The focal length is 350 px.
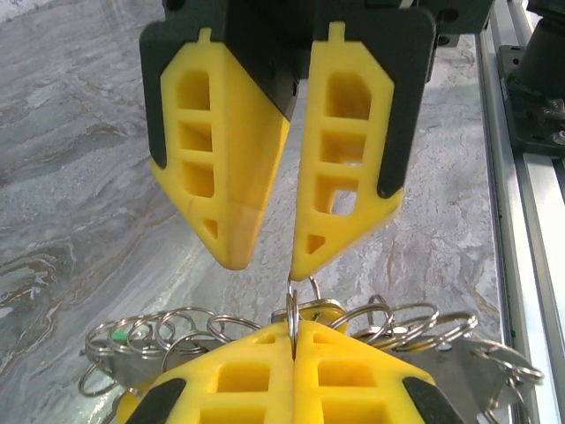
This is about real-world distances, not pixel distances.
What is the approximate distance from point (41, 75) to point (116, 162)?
0.760ft

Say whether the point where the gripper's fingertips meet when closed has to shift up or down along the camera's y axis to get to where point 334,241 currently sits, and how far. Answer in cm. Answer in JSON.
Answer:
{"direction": "up", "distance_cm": 2.8}

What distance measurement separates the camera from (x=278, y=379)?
0.064 metres

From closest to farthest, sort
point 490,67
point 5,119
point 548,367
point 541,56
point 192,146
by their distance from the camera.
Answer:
point 192,146
point 548,367
point 541,56
point 5,119
point 490,67

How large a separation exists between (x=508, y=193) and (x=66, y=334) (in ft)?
1.043

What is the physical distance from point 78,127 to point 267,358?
361 millimetres

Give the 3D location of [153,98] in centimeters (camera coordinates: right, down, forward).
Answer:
(-3.7, -3.2, 9.6)

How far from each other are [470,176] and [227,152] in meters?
0.246

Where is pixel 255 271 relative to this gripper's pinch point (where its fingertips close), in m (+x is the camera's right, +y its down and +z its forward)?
(-0.022, 0.003, 0.133)

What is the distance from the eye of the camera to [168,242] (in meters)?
0.244

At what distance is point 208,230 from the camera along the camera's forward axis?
0.332ft

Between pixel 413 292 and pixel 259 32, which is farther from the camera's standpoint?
pixel 413 292

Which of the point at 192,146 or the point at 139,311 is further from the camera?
the point at 139,311

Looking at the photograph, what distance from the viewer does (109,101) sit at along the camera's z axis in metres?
0.377

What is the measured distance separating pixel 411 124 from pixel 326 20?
3.0 centimetres

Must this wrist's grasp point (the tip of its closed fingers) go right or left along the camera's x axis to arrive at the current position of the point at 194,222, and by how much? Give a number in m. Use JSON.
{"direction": "left", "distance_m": 0.028}

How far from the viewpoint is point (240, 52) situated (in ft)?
0.311

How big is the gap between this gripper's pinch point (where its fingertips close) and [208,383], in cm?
3.3

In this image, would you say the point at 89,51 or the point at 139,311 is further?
the point at 89,51

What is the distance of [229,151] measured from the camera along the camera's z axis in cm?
9.5

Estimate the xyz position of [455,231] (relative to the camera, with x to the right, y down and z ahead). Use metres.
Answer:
(0.117, 0.013, 0.240)

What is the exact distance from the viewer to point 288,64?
0.425ft

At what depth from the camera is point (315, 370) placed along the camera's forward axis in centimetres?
6.7

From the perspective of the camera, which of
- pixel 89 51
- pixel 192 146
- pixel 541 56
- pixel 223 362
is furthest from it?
pixel 89 51

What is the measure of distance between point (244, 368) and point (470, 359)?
0.081m

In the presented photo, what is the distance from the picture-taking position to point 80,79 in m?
0.415

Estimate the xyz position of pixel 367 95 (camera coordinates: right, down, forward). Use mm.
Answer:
(19, -28, 82)
